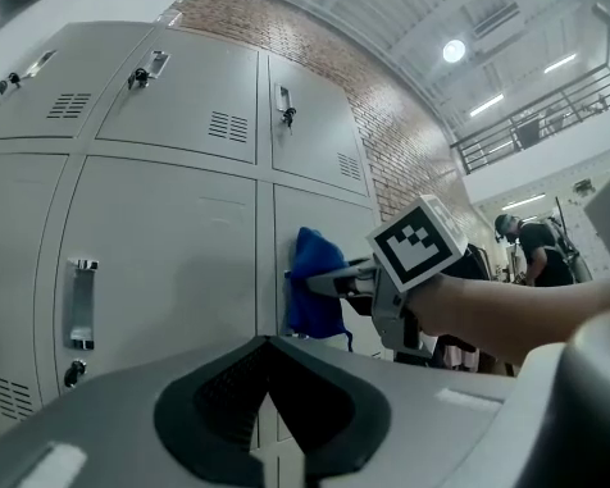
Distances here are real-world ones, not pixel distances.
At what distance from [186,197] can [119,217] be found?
0.093 metres

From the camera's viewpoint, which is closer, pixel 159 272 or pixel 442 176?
pixel 159 272

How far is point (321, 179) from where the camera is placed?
38.7 centimetres

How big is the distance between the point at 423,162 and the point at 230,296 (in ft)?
10.203

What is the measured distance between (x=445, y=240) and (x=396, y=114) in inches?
125.03

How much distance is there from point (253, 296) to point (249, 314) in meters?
0.025

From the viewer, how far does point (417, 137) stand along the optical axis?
8.661 feet

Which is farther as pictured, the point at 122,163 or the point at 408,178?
the point at 408,178

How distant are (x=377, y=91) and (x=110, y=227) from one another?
3.300m

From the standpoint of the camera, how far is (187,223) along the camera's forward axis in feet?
0.737

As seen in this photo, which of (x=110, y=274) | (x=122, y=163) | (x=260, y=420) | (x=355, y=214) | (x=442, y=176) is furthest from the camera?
(x=442, y=176)

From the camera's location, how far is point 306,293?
0.265 m

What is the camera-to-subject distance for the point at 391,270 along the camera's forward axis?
174 millimetres

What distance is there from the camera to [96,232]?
6.02 inches

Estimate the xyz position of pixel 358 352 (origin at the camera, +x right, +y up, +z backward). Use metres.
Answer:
(0.106, -0.204, -0.341)

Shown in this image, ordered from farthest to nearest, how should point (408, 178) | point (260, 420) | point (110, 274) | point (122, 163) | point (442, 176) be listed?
point (442, 176), point (408, 178), point (260, 420), point (122, 163), point (110, 274)

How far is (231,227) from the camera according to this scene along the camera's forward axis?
25.9cm

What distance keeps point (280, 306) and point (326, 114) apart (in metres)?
0.491

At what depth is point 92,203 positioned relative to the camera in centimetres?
15.3

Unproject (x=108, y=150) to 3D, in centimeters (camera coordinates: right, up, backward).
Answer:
(-27.1, 13.7, -17.1)

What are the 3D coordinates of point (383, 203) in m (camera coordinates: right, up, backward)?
(0.636, 0.325, -1.527)

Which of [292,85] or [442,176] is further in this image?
[442,176]

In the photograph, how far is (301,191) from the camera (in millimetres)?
349
